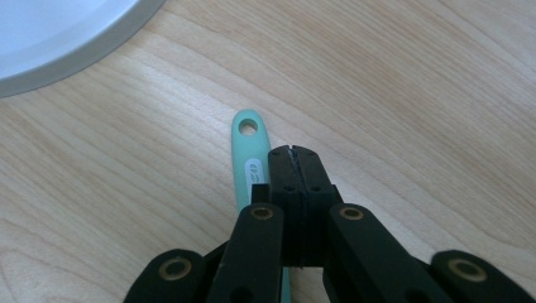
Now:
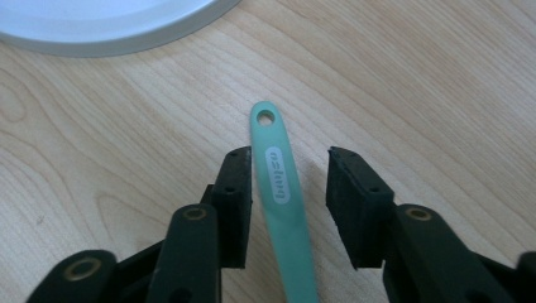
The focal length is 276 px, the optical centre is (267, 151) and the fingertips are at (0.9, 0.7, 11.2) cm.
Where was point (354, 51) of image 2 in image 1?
[269, 60]
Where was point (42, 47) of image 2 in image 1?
out of view
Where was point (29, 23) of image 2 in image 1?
out of view
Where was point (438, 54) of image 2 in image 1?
[357, 53]
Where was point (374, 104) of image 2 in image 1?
[295, 113]
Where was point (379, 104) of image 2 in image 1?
[301, 112]
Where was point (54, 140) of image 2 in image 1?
out of view
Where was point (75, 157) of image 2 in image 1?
out of view
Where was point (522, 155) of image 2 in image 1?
[455, 149]
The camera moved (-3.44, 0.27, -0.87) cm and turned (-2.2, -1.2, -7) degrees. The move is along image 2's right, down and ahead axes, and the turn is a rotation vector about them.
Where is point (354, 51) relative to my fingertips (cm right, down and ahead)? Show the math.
Match in image 1: (269, 60)
Lens distortion: small
Corrected for the turn = (269, 60) rotated by (2.2, 1.2, 7) degrees = (287, 49)
Shift in x = 287 − 354 = -67 px
Pixels from centre = 287 − 267 = 20 px
Depth = (focal length × move right − pixels from centre × move ahead) / shift = (276 × (-3.44) − 20 × (-0.87)) / (-67) = (-949.44 − (-17.4)) / (-67) = -932.04 / (-67) = 13.9 cm
Right of the camera = (x − centre x) × depth / focal length = (354 − 267) × 13.9 / 276 = 4.4 cm
Down from the camera = (y − centre y) × depth / focal length = (51 − 151) × 13.9 / 276 = -5.0 cm
Offset = (right, down, depth) − fingertips = (4.4, -5.0, 13.9) − (0.9, 0.7, 11.2) = (3.5, -5.7, 2.7) cm
Would the fingertips close on that exact spot? no
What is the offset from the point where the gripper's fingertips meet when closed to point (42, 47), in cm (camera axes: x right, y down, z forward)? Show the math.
Match in image 1: out of view, so can't triangulate
Estimated depth ≈ 12.8 cm
Right of the camera ≈ -10.6 cm
Down from the camera ≈ -4.9 cm
Offset = (right, down, depth) − fingertips = (-10.6, -4.9, 12.8) − (0.9, 0.7, 11.2) = (-11.5, -5.6, 1.6) cm
Would the fingertips close on that exact spot? no
